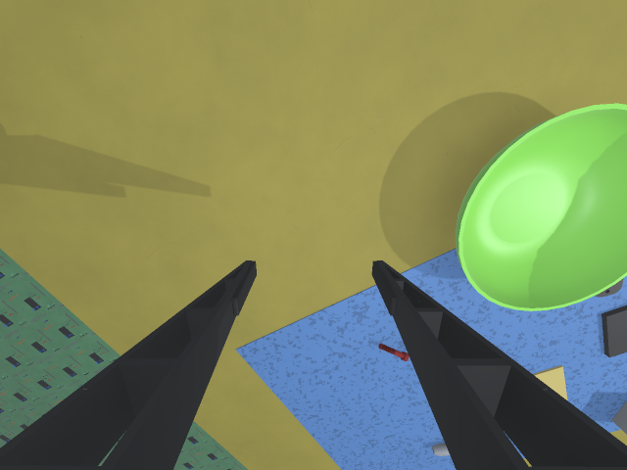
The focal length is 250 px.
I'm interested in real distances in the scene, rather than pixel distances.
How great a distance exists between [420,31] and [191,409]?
25.0 cm

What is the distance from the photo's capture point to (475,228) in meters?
0.228

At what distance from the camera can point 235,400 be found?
1.044 feet

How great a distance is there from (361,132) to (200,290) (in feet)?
0.711

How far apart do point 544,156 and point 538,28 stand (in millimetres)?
92

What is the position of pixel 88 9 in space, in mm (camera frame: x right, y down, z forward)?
(-156, -157, 173)

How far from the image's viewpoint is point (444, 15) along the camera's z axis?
0.580 ft

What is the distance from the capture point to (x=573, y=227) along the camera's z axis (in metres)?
0.228

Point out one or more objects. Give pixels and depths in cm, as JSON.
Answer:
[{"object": "bowl", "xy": [550, 212], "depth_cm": 22.5}, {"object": "bolt", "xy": [395, 352], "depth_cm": 28.0}, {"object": "plug", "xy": [440, 449], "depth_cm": 34.2}]

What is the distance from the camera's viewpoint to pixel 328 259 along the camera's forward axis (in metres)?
0.246

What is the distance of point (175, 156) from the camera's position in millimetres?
209

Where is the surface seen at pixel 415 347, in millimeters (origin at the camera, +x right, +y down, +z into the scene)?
(35, 38, 85)

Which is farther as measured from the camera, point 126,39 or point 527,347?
point 527,347

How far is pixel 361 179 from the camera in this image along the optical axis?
0.218 metres

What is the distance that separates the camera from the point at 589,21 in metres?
0.179

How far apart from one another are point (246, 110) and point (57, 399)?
182.7 cm

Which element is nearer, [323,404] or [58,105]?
[58,105]

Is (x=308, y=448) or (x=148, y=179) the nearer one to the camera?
(x=148, y=179)
